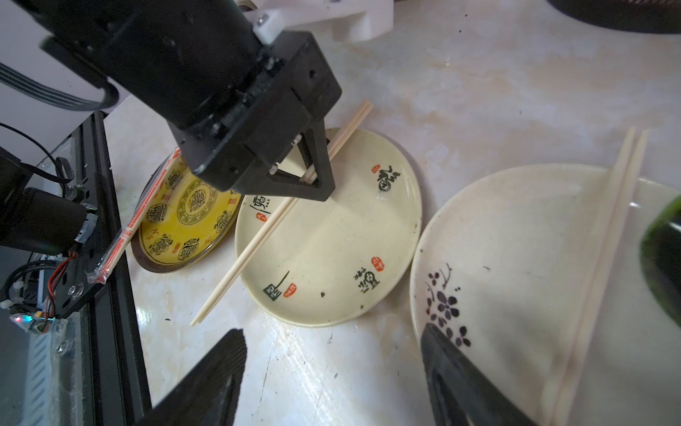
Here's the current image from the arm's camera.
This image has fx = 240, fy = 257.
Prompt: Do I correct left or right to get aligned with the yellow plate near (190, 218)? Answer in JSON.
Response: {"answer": "left"}

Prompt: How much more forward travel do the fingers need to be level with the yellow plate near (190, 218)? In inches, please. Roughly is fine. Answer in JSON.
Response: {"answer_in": 6}

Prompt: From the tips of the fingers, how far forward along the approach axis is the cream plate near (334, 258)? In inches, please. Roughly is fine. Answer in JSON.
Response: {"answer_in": 3}

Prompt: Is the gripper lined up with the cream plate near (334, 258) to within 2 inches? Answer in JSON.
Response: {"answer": true}

